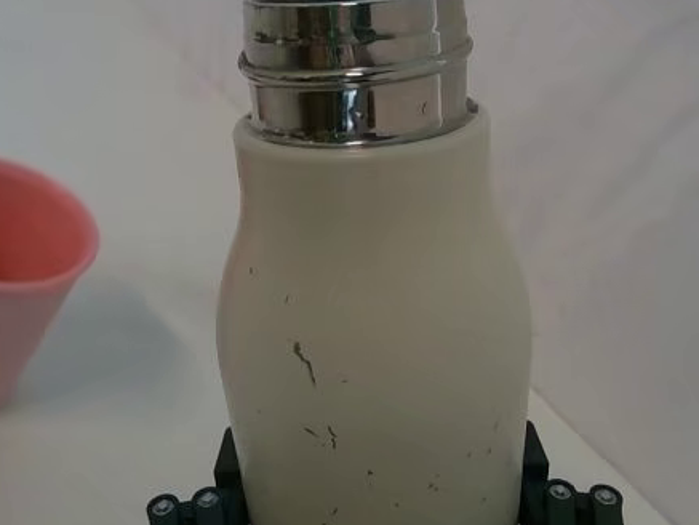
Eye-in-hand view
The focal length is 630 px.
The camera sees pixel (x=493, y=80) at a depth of 45.9 centimeters.
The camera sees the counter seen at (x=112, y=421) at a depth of 27.7 centimeters.
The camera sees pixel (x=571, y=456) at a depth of 45.2 centimeters.
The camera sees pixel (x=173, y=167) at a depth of 46.0 centimeters.
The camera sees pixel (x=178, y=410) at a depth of 29.9 centimeters.
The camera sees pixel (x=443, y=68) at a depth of 10.2 centimeters.
